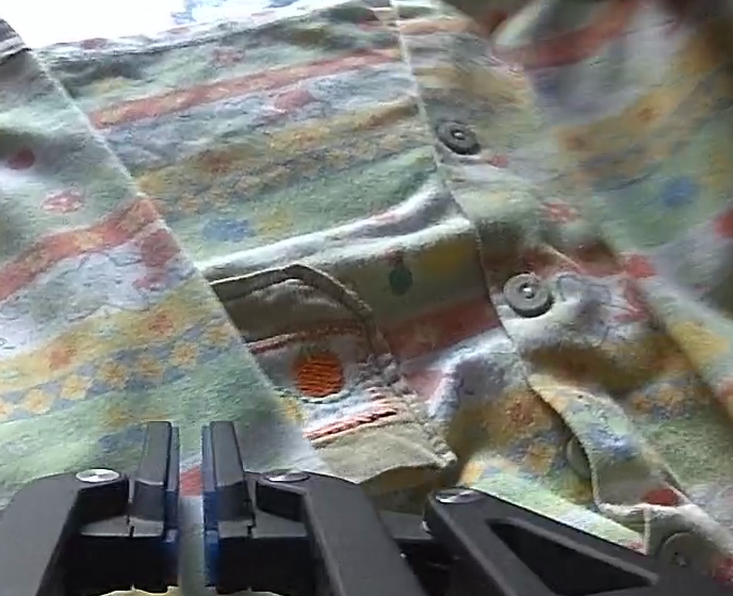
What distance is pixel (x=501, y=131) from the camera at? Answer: approximately 10.7 inches
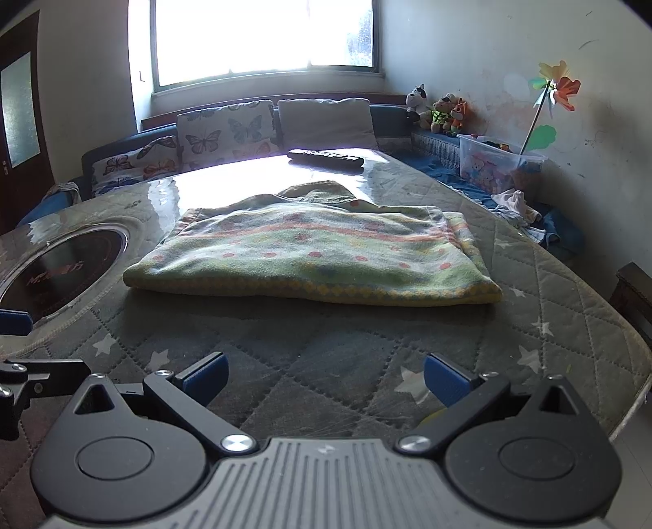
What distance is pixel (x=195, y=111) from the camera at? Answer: approximately 59.5 inches
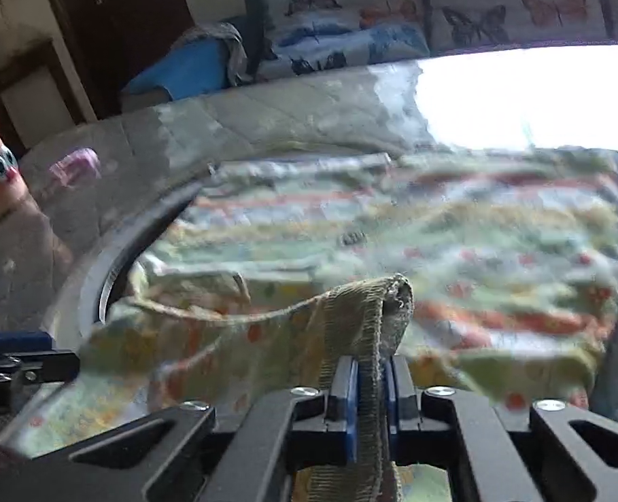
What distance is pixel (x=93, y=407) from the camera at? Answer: approximately 10.3 inches
